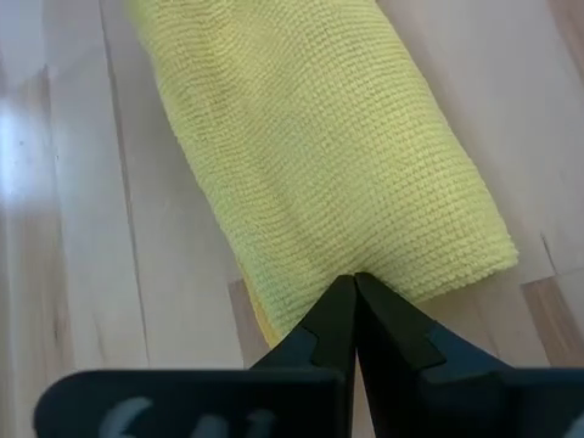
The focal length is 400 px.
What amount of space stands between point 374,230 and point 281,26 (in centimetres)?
7.0

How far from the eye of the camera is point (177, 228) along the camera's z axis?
0.157 m

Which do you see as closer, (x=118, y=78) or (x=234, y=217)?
(x=234, y=217)

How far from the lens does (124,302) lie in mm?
165

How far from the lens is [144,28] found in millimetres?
145

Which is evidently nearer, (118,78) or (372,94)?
(372,94)

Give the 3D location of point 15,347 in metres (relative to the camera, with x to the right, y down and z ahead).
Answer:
(-0.133, 0.062, 0.195)

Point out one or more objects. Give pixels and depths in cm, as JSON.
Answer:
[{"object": "folded yellow microfiber towel", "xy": [324, 158], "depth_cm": 11.1}]

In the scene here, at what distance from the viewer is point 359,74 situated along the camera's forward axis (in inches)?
4.27

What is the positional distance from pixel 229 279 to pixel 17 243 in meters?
0.134

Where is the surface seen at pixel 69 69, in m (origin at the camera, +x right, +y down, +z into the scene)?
(-0.113, -0.076, 0.207)

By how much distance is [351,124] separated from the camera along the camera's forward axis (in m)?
0.107

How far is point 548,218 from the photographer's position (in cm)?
9.8

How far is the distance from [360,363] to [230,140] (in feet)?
0.263

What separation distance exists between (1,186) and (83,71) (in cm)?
8.0

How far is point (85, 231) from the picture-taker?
0.599ft

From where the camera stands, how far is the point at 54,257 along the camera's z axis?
7.52 inches

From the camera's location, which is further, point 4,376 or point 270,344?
point 4,376
